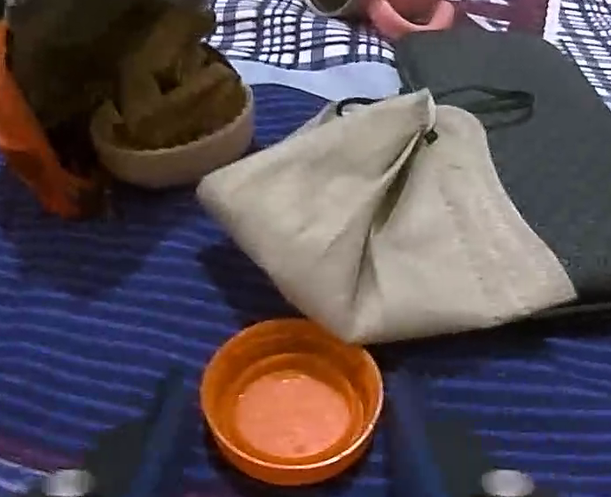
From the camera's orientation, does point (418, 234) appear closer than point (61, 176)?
Yes

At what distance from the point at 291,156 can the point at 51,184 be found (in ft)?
0.26

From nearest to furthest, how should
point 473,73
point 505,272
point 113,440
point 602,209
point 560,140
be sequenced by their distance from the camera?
point 113,440 → point 505,272 → point 602,209 → point 560,140 → point 473,73

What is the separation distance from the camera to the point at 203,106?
178 millimetres

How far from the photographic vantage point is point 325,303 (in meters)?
0.13

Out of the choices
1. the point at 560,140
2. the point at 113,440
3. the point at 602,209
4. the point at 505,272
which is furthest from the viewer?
the point at 560,140

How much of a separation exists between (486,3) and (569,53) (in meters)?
0.07

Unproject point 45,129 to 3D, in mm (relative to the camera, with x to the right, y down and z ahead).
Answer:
(-82, -38, 157)

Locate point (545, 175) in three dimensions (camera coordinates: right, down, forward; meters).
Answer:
(0.078, -0.023, 0.163)

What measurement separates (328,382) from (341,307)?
1.8 cm

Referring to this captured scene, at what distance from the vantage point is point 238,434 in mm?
119

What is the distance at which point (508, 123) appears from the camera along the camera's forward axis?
182 mm

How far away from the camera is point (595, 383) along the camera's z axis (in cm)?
12.6

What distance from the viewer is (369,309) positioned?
0.418 ft

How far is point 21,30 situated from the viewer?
5.21 inches

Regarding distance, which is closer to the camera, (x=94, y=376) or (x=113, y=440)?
(x=113, y=440)

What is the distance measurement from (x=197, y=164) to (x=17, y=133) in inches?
2.38

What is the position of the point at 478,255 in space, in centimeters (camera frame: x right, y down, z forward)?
(4.3, 0.2, 13.2)

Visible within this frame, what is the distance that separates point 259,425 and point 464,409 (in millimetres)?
49

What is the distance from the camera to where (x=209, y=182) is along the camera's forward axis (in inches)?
5.71

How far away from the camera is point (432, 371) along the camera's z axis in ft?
0.43

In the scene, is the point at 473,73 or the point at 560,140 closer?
the point at 560,140

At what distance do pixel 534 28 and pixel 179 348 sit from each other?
271mm
